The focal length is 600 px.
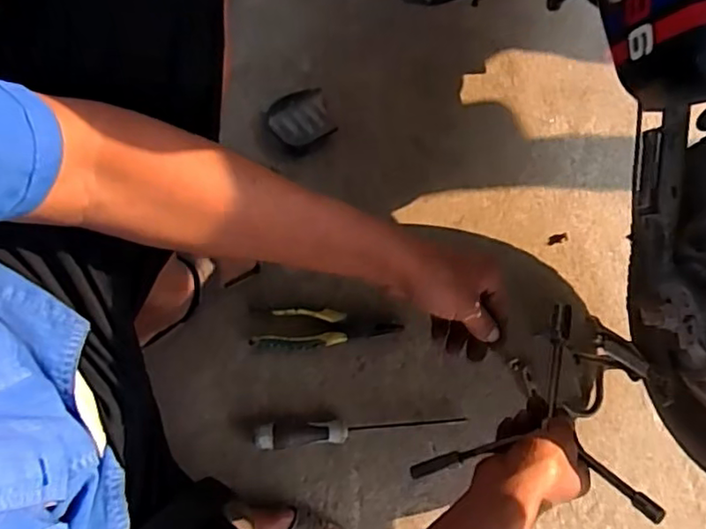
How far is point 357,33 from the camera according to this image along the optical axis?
0.848 m

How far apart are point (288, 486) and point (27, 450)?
42.8 centimetres

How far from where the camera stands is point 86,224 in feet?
1.340

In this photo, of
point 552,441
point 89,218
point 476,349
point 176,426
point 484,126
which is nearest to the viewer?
point 89,218

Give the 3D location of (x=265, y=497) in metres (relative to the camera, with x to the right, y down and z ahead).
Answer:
(-0.100, 0.268, 0.698)

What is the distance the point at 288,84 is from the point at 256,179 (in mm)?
409

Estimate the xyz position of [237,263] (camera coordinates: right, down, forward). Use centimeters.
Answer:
(-13.7, -0.2, 72.9)

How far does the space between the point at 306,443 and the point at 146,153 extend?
42.3 cm

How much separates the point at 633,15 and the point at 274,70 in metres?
0.457

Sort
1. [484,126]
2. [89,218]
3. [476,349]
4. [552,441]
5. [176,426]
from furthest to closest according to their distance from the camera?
[484,126]
[176,426]
[476,349]
[552,441]
[89,218]

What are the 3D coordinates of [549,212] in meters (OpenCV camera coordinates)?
(0.265, -0.071, 0.797)

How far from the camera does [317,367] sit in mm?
738

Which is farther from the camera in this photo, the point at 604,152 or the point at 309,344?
the point at 604,152

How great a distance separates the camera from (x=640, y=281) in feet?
2.018

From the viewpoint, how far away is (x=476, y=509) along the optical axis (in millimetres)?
440

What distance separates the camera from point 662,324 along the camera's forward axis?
551mm

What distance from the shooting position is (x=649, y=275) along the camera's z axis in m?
0.589

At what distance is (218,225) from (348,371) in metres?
0.360

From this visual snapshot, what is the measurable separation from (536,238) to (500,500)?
0.427 metres

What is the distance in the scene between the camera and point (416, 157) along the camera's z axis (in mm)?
806

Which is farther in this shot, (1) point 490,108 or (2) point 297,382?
(1) point 490,108

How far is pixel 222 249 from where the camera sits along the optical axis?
44.8 centimetres

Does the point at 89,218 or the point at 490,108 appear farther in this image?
the point at 490,108
